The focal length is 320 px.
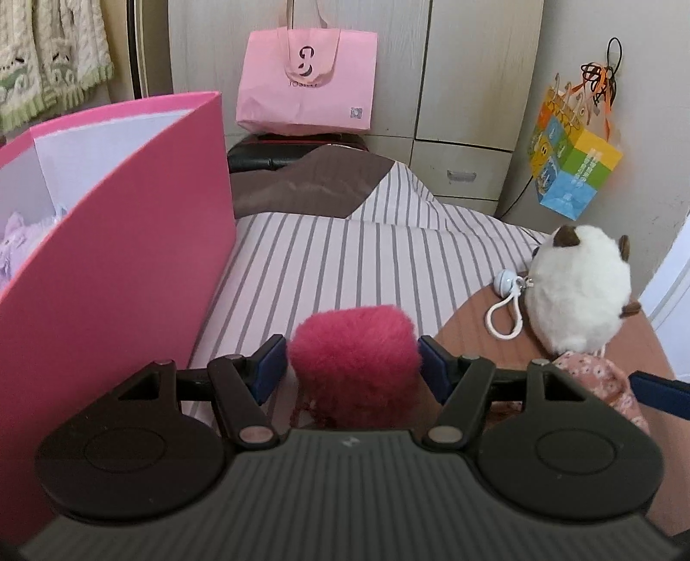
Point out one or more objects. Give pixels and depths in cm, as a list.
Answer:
- fuzzy magenta pompom (354,363): 12.3 cm
- striped bedsheet (328,259): 22.4 cm
- open pink box (130,242): 9.5 cm

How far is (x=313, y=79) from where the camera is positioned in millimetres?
644

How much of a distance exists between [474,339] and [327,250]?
0.118 metres

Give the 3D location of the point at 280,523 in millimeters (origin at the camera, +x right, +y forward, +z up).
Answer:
(-10, 37, -40)

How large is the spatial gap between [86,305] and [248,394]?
0.186 ft

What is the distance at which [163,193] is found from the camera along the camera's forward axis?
0.381 feet

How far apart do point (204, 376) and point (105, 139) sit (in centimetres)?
20.0

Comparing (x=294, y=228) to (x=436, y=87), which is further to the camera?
(x=436, y=87)

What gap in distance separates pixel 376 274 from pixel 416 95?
0.763 meters

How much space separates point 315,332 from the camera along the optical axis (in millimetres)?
135

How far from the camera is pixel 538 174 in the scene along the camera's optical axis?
2.006 ft

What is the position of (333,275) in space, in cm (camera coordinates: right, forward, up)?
(-1.0, 21.4, -0.6)

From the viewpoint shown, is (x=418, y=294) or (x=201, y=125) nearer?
(x=201, y=125)

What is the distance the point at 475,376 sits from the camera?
84 millimetres

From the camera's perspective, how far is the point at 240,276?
8.07 inches

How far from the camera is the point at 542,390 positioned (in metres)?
0.070

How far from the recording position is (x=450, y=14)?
24.47 inches

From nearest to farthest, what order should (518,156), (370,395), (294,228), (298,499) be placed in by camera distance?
1. (298,499)
2. (370,395)
3. (294,228)
4. (518,156)
